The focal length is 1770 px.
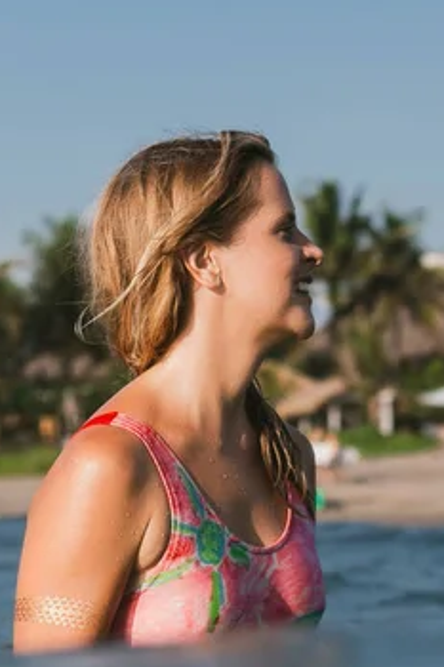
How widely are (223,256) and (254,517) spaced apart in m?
0.42

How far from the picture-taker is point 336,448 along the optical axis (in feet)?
79.7

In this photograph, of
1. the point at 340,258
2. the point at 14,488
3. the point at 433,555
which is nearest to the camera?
the point at 433,555

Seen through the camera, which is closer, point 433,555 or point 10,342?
point 433,555

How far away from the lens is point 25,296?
208ft

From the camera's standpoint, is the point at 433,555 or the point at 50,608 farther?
the point at 433,555

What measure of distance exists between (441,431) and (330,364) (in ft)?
54.1

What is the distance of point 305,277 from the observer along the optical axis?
2773 millimetres

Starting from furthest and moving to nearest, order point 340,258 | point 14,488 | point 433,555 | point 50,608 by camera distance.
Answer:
point 340,258
point 14,488
point 433,555
point 50,608

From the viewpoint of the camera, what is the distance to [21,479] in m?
23.5

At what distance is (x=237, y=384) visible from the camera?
281 cm

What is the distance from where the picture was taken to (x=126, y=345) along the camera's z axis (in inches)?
112

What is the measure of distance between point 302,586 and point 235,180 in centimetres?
64

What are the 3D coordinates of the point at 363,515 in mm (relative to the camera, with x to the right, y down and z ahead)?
(1122, 1447, 14007)

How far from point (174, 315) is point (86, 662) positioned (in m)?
1.85

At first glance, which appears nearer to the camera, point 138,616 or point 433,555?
point 138,616

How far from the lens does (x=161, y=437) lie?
104 inches

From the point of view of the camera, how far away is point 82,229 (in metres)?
2.92

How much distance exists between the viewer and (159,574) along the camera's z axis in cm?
253

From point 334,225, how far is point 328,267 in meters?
1.91

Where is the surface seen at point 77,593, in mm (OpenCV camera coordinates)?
(-194, 348, 2353)

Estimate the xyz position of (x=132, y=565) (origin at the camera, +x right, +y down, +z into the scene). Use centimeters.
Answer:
(-13, 33, 249)

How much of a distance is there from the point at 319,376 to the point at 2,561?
57.5m
